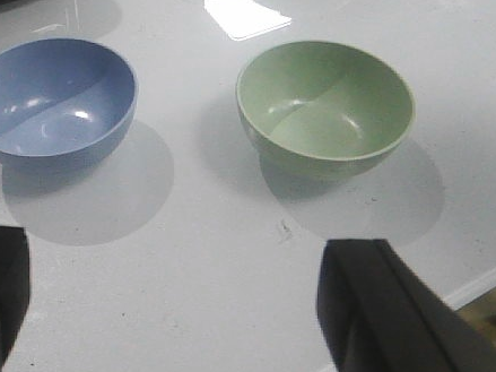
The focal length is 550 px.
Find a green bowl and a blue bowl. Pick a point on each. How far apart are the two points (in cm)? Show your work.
Green bowl: at (324, 110), depth: about 48.6 cm
Blue bowl: at (49, 107), depth: about 48.5 cm
Gap across the image: about 24.1 cm
Depth gap = 48.6 - 48.5 = 0.1 cm
Total distance = sqrt(gap across the image^2 + depth gap^2) = sqrt(24.1^2 + 0.1^2) = 24.1 cm
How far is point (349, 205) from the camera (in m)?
0.427
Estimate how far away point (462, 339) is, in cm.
8.0
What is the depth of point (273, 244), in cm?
40.4
